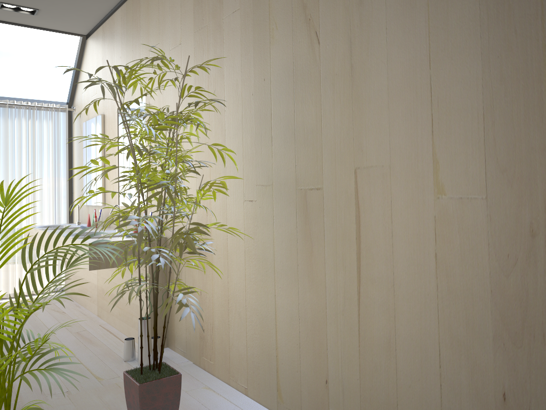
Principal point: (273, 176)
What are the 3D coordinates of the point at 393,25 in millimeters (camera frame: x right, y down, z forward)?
(442, -553, 1733)

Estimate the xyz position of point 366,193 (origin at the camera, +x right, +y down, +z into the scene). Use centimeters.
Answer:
(36, 7, 184)

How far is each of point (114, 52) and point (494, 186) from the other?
12.2 feet

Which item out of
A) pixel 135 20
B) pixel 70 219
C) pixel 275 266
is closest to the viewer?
pixel 275 266

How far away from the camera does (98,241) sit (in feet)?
6.49

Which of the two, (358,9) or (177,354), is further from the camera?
(177,354)

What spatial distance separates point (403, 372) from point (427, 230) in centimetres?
53

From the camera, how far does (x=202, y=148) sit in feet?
9.57

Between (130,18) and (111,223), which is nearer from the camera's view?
(111,223)

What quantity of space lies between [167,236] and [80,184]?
2.30 metres

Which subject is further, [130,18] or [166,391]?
[130,18]

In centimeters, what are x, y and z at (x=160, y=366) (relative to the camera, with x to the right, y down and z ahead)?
(-51, 86, 213)

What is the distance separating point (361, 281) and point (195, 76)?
1756 mm

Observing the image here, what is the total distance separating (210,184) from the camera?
2364 mm

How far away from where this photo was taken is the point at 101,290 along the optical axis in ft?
13.5

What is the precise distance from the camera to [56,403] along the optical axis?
2467 mm

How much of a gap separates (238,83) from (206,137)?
17.7 inches

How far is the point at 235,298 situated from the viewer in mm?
2602

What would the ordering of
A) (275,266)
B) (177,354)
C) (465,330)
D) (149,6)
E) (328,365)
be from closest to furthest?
(465,330) → (328,365) → (275,266) → (177,354) → (149,6)

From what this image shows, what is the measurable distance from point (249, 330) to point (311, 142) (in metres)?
1.08

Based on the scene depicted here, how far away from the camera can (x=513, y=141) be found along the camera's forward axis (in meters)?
1.38

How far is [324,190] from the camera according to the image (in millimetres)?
2028

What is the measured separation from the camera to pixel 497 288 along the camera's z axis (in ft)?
4.65
